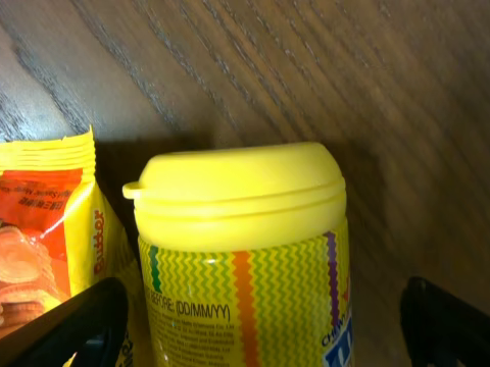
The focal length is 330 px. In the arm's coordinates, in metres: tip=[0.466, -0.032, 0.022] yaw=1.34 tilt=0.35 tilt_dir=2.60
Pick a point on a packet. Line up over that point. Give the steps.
Packet: pixel (39, 244)
Spot straight below the gripper: (258, 303)
Error right in the picture ≈ -0.054 m
Error up in the picture ≈ 0.021 m
Picture right, in the arm's axes = (cos(yaw), sin(yaw)) = (cos(1.34), sin(1.34)) = (0.229, 0.973)
Picture up, in the arm's axes = (-sin(yaw), cos(yaw)) = (-0.973, 0.229)
Move = error right × picture right + error up × picture up = -0.054 × (0.229, 0.973) + 0.021 × (-0.973, 0.229) = (-0.033, -0.048) m
Target = tip + move = (0.466, -0.032) + (-0.033, -0.048) = (0.433, -0.080) m
Length of the move = √((-0.033)² + (-0.048)²) = 0.058 m
Already lined up (within 0.02 m)? 0.058 ≥ 0.02, so no
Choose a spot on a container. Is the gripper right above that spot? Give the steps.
Container: pixel (240, 218)
Spot straight below the gripper: (258, 303)
Error right in the picture ≈ -0.006 m
Error up in the picture ≈ 0.030 m
Picture right, in the arm's axes = (cos(yaw), sin(yaw)) = (cos(1.34), sin(1.34)) = (0.229, 0.973)
Picture up, in the arm's axes = (-sin(yaw), cos(yaw)) = (-0.973, 0.229)
Move = error right × picture right + error up × picture up = -0.006 × (0.229, 0.973) + 0.030 × (-0.973, 0.229) = (-0.031, 0.001) m
Target = tip + move = (0.466, -0.032) + (-0.031, 0.001) = (0.435, -0.031) m
Length of the move = √((-0.031)² + 0.001²) = 0.031 m
Lined up (within 0.02 m)? 0.031 ≥ 0.02, so no
